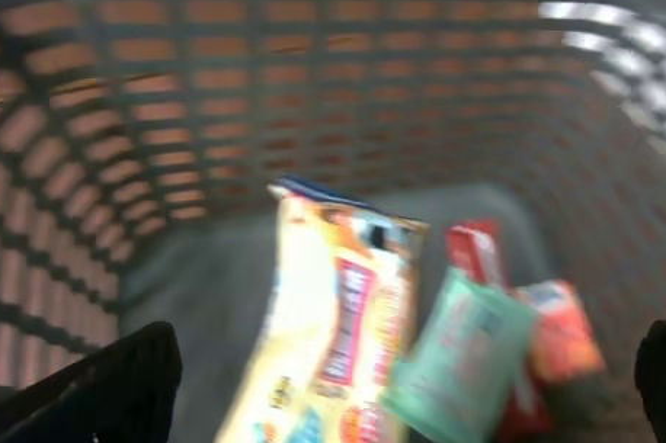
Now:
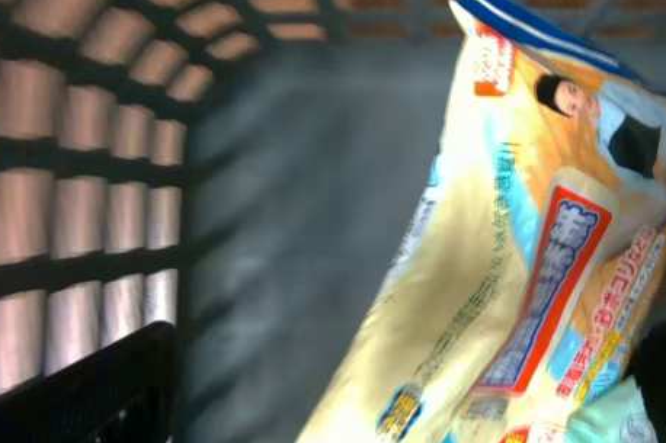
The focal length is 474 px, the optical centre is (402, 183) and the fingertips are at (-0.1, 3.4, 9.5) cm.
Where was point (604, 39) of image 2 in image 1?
[359, 194]
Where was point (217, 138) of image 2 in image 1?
[137, 284]
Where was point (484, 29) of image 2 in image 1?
[292, 193]
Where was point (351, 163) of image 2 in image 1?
[225, 284]
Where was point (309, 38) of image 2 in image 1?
[196, 216]
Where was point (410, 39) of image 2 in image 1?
[254, 210]
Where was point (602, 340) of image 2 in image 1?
[391, 344]
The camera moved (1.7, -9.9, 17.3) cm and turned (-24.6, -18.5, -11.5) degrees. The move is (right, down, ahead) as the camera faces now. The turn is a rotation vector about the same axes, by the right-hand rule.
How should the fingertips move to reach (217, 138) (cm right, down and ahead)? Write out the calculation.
Same point in image 1: (137, 284)
Lens distortion: small
With the camera's turn undone = (137, 284) rotated by (24.6, 18.5, 11.5) degrees = (317, 41)
Parallax in x = 317 - 217 = 100 px
Pixels from centre = 317 - 402 = -85 px
Depth = (focal length * move right - pixels from centre * move ahead) / parallax = (474 * 1.7 - (-85) * 17.3) / 100 = (805.8 - (-1470.5)) / 100 = 2276.3 / 100 = 22.8 cm
Right of the camera = (x - centre x) * depth / focal length = (217 - 402) * 22.8 / 474 = -8.9 cm
Down from the camera = (y - centre y) * depth / focal length = (138 - 183) * 22.8 / 474 = -2.2 cm
Offset = (right, down, depth) - fingertips = (-8.9, -2.2, 22.8) - (-0.1, 3.4, 9.5) = (-8.8, -5.6, 13.3) cm
Between the fingers? no
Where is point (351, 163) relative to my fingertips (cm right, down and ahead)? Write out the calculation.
Same point in image 1: (225, 284)
Lens distortion: small
With the camera's turn undone = (225, 284) rotated by (24.6, 18.5, 11.5) degrees = (390, 56)
Parallax in y = 56 - 163 = -107 px
Pixels from centre = 56 - 183 = -127 px
Depth = (focal length * move down - pixels from centre * move ahead) / parallax = (474 * (-9.9) - (-127) * 17.3) / (-107) = (-4692.6 - (-2197.1)) / (-107) = -2495.5 / (-107) = 23.3 cm
Right of the camera = (x - centre x) * depth / focal length = (351 - 402) * 23.3 / 474 = -2.5 cm
Down from the camera = (y - centre y) * depth / focal length = (163 - 183) * 23.3 / 474 = -1.0 cm
Offset = (right, down, depth) - fingertips = (-2.5, -1.0, 23.3) - (-0.1, 3.4, 9.5) = (-2.4, -4.4, 13.8) cm
Between the fingers? no
